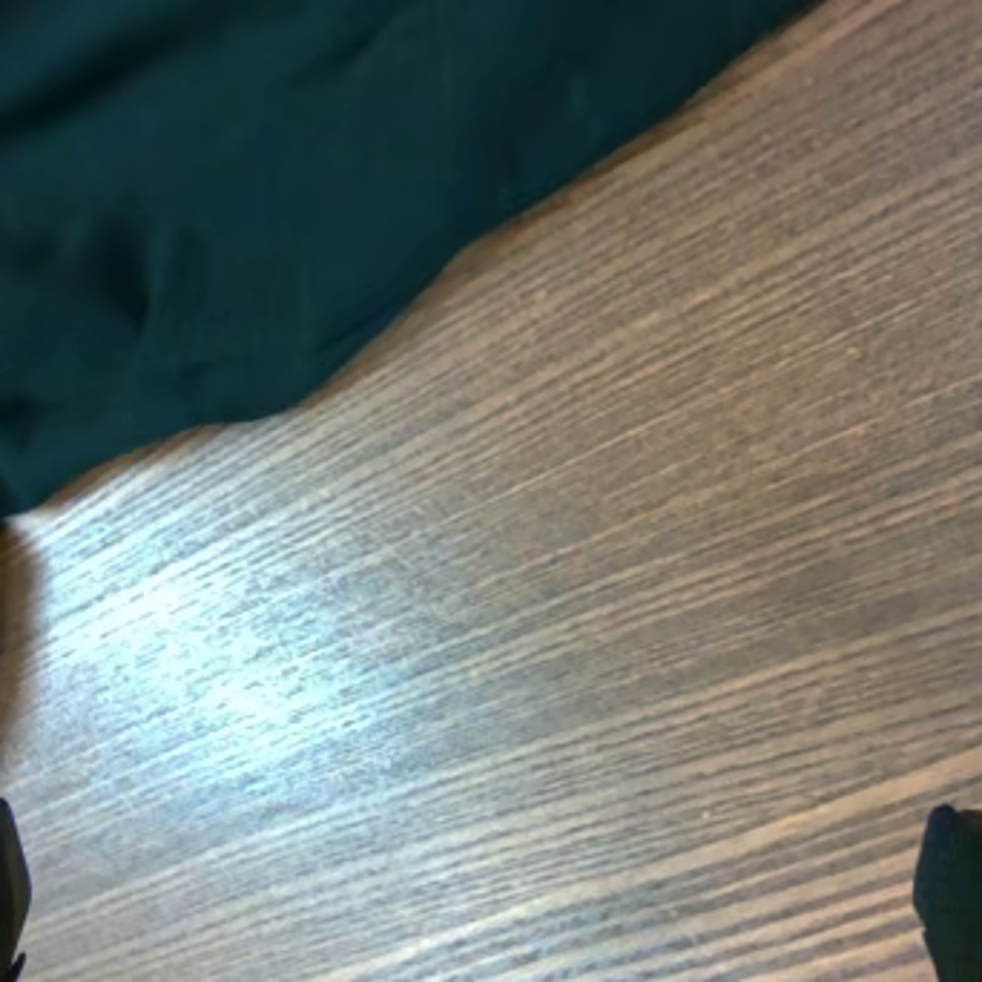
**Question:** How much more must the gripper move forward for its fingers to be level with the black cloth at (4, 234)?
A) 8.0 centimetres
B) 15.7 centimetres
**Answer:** B) 15.7 centimetres

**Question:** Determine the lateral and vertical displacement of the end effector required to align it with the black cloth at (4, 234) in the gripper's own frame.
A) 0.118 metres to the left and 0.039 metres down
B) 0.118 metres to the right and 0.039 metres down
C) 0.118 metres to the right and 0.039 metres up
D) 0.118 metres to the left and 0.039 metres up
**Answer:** D) 0.118 metres to the left and 0.039 metres up

